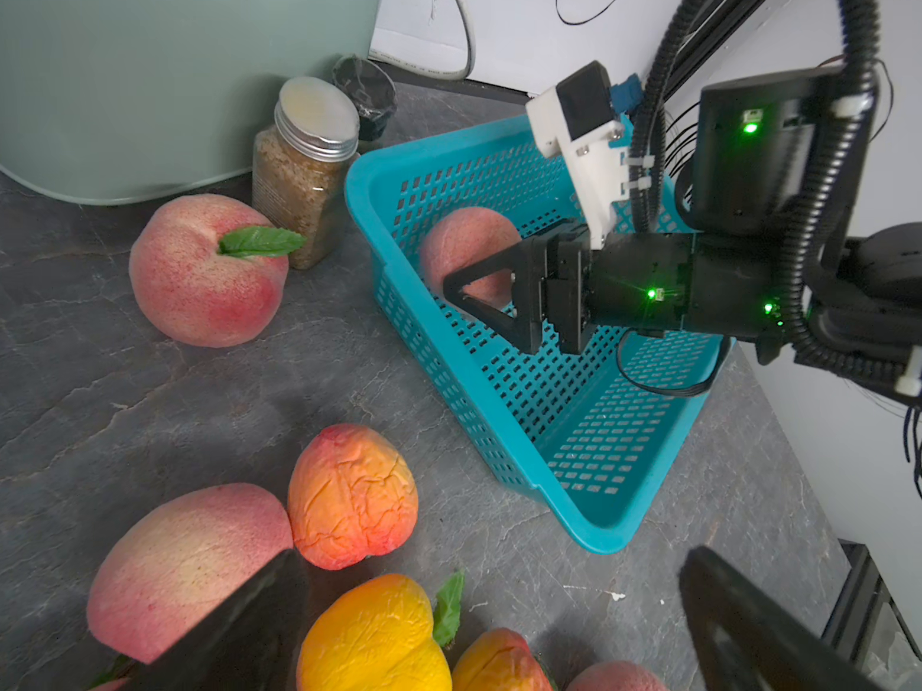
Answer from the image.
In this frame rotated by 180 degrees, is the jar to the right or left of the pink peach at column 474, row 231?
Right
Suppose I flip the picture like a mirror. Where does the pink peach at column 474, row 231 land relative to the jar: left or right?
Left
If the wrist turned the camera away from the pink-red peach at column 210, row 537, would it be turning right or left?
Right
